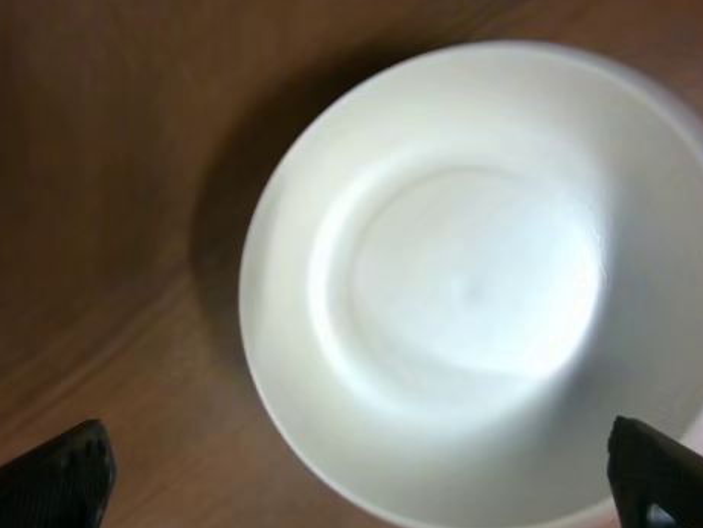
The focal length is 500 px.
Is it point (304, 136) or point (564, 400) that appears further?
point (564, 400)

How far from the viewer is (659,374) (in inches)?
9.09

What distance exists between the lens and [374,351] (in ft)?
0.844

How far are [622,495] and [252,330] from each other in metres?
0.168

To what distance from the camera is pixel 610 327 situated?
248mm

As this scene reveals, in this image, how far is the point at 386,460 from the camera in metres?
0.241

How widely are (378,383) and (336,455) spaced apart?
0.148 ft

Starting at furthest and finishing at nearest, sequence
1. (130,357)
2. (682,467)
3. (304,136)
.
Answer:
1. (130,357)
2. (304,136)
3. (682,467)

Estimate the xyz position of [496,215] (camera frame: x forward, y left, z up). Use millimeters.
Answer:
(245, -71, 24)

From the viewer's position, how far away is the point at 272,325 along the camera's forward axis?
0.770ft

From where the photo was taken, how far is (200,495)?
27.4 centimetres

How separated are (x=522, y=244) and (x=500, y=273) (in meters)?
0.018

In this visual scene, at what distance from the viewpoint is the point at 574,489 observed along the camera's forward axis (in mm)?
225

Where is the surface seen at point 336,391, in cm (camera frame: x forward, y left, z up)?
(25.1, 0.8, -6.5)

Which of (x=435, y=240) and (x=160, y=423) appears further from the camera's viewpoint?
(x=160, y=423)

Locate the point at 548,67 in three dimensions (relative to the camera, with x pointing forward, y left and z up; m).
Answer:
(0.208, -0.083, 0.082)

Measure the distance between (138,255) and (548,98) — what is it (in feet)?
0.707

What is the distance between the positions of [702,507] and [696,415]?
0.626 ft

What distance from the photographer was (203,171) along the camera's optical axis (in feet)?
0.831

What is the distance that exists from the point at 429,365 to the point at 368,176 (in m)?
0.101

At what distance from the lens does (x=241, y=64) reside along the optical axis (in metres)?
0.246

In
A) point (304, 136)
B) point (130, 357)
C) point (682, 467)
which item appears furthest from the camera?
point (130, 357)

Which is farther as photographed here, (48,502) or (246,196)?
(246,196)
